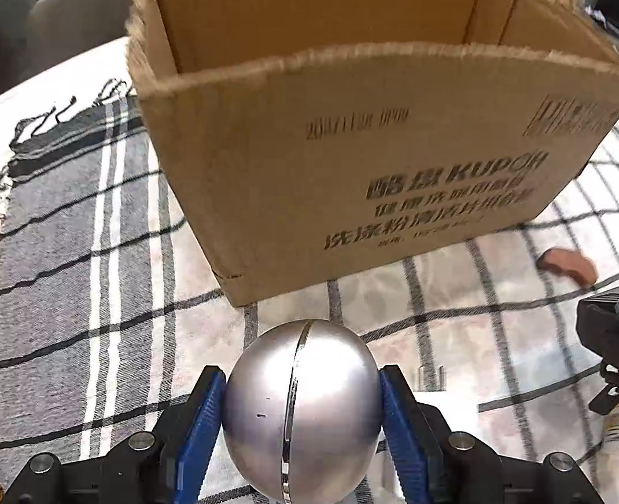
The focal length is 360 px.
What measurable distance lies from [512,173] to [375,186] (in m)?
0.080

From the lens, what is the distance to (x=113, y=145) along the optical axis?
274mm

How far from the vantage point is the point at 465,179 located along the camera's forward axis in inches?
5.79

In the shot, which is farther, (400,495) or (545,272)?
(545,272)

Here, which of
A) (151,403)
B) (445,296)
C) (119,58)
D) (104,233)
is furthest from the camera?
(119,58)

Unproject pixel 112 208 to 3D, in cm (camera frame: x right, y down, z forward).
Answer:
(-14.8, -3.5, 23.9)

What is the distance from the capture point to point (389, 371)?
111 millimetres

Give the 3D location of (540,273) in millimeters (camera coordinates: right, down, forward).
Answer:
(164, 11, 214)

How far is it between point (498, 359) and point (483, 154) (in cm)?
12.5

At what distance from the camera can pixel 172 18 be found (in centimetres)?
16.4

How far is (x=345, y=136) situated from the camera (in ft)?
0.338

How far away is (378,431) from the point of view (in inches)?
4.08

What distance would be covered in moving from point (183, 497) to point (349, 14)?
261mm

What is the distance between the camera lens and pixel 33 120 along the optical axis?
31.3 cm

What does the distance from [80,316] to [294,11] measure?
0.786ft

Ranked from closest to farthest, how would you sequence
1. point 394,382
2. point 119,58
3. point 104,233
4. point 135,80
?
point 135,80 < point 394,382 < point 104,233 < point 119,58

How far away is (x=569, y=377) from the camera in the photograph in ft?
0.583

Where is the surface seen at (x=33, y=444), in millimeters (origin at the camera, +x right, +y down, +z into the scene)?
(-180, 120, 152)

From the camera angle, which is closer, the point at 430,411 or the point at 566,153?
the point at 430,411

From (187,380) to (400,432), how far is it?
134 mm

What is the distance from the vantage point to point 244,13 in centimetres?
17.9

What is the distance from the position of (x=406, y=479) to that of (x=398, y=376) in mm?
37

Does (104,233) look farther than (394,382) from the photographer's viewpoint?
Yes
